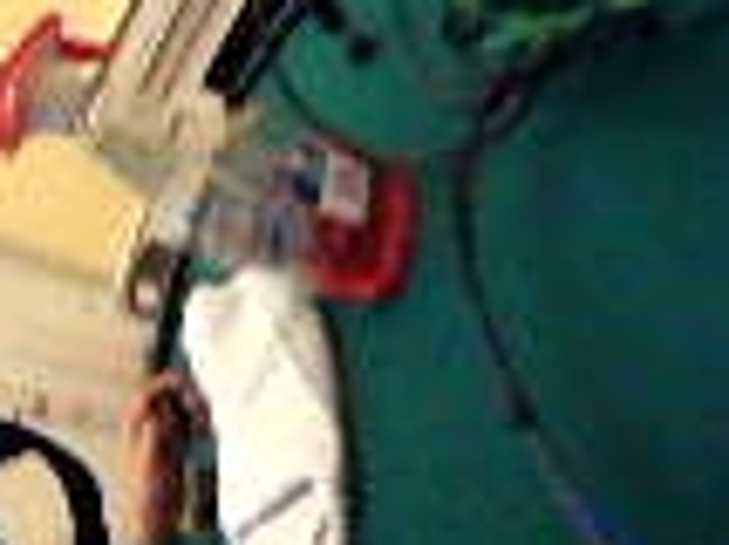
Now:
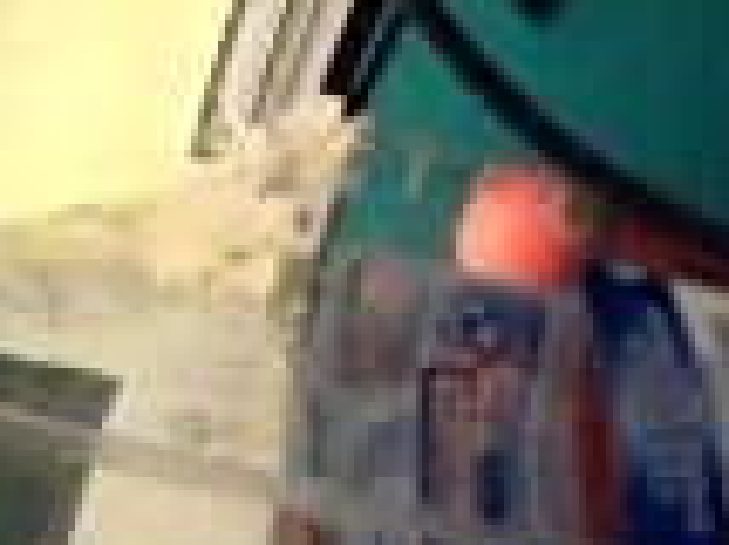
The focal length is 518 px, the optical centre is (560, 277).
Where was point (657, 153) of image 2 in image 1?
[378, 137]
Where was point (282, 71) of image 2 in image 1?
[169, 62]
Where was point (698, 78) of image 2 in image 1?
[398, 104]
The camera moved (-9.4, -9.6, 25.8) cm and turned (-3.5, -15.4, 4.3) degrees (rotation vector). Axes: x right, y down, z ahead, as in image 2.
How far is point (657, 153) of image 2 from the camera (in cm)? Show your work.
Same point in image 1: (378, 137)
Lens distortion: too large to triangulate
Depth by eye ≈ 21.4 cm
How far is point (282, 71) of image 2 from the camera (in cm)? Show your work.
Same point in image 1: (169, 62)
Lens distortion: too large to triangulate
Depth by eye ≈ 232.7 cm
